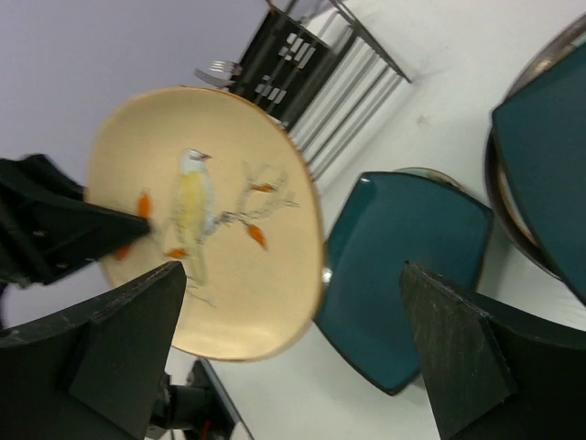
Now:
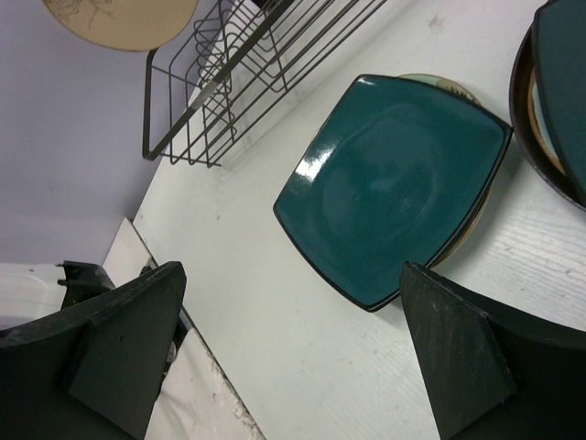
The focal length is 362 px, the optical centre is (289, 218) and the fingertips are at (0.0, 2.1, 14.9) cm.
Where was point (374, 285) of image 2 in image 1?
[395, 367]
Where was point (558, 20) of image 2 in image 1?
[511, 118]
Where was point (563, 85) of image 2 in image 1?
[524, 172]
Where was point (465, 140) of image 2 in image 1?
[456, 225]
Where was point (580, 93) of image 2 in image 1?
[539, 177]
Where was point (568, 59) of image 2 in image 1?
[524, 150]
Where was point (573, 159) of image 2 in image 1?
[542, 234]
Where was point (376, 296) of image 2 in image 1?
[398, 379]
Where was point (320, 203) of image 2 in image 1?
[342, 294]
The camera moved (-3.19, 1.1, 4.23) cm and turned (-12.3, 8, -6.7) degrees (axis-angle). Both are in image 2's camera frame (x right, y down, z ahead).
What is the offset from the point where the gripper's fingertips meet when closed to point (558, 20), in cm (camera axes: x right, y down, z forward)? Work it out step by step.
Match in image 1: (511, 118)
Lens distortion: small
With the camera's turn undone = (511, 118) rotated by (12.3, -8, 6.7) degrees = (474, 64)
Parallax in x = 474 - 558 = -84 px
Pixels from centre = 474 - 289 = 185 px
Depth = (focal length × move right - pixels from centre × move ahead) / parallax = (362 × (-3.19) - 185 × 4.23) / (-84) = (-1154.78 - 782.55) / (-84) = -1937.33 / (-84) = 23.1 cm
Right of the camera ≈ 17.4 cm
Down from the camera ≈ -12.8 cm
From the fingertips = (right, down, depth) - fingertips = (17.4, -12.8, 23.1) - (0.0, 2.1, 14.9) = (17.4, -14.9, 8.2) cm
Would the fingertips close on that exact spot? no
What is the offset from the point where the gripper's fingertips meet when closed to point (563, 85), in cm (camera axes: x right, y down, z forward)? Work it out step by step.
Match in image 1: (524, 172)
Lens distortion: small
With the camera's turn undone = (524, 172) rotated by (12.3, -8, 6.7) degrees = (474, 121)
Parallax in x = 474 - 563 = -89 px
Pixels from centre = 474 - 289 = 185 px
Depth = (focal length × move right - pixels from centre × move ahead) / parallax = (362 × (-3.19) - 185 × 4.23) / (-89) = (-1154.78 - 782.55) / (-89) = -1937.33 / (-89) = 21.8 cm
Right of the camera ≈ 16.8 cm
Down from the camera ≈ -8.1 cm
From the fingertips = (right, down, depth) - fingertips = (16.8, -8.1, 21.8) - (0.0, 2.1, 14.9) = (16.8, -10.2, 6.9) cm
Would the fingertips close on that exact spot? no
